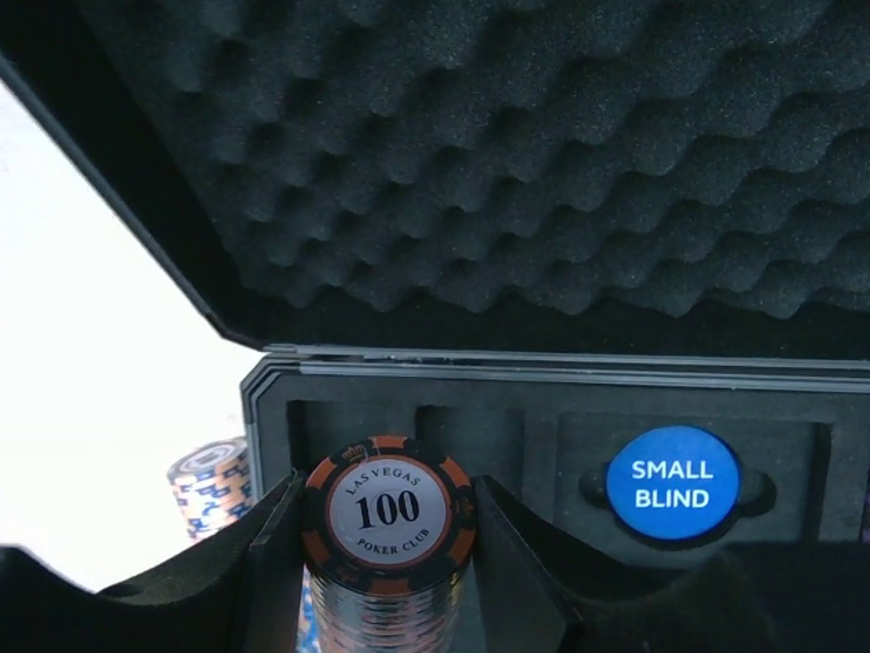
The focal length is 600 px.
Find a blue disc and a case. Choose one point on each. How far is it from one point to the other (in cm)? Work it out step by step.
Blue disc: pixel (674, 473), depth: about 22.9 cm
Case: pixel (565, 223), depth: about 17.6 cm
Offset across the image: about 10.3 cm
Depth offset = 22.9 - 17.6 = 5.3 cm
Total distance = sqrt(offset across the image^2 + depth offset^2) = sqrt(10.3^2 + 5.3^2) = 11.6 cm
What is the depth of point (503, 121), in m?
0.15
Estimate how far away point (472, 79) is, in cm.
13.4
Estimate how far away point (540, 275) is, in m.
0.19
